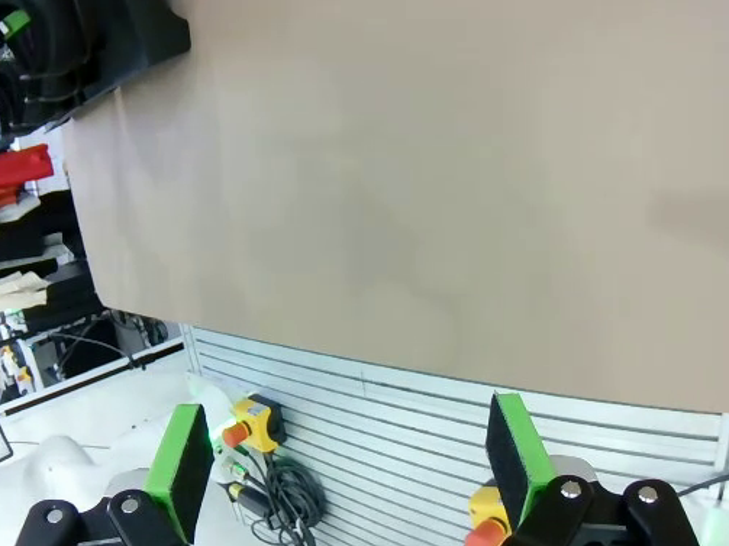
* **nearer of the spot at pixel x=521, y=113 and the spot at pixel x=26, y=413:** the spot at pixel x=521, y=113
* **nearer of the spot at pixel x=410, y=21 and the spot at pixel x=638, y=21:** the spot at pixel x=638, y=21
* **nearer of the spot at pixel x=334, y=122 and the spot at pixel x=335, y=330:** the spot at pixel x=334, y=122
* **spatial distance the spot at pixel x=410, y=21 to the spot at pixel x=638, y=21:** 175 mm
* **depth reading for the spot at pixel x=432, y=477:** 699 mm
